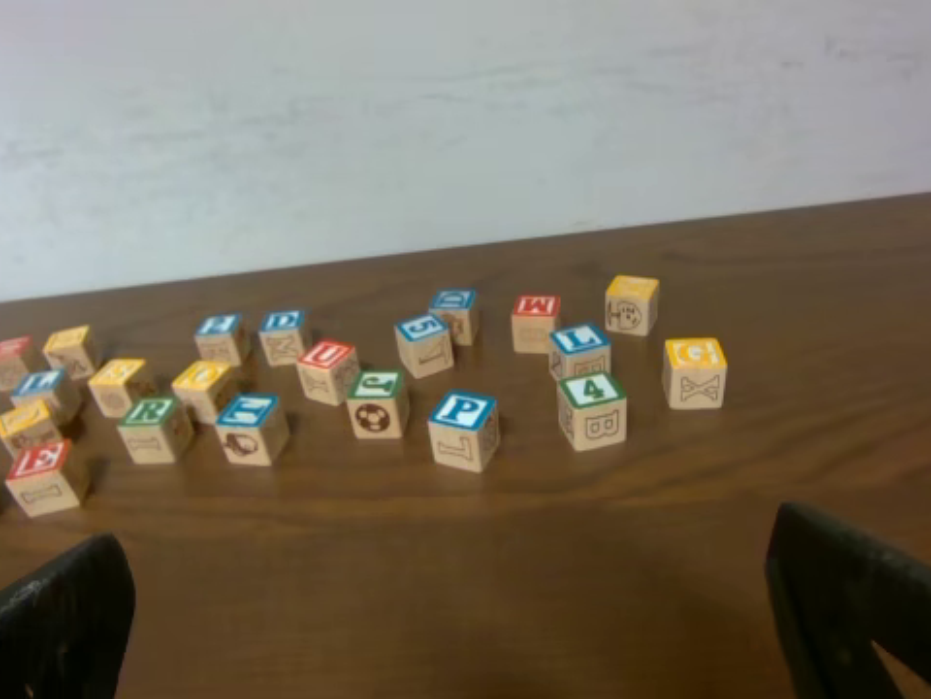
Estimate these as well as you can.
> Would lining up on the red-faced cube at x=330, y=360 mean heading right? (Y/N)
N
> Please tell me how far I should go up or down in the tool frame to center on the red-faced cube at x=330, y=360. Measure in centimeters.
down 10.8
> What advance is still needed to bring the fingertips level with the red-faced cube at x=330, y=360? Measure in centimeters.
30.0
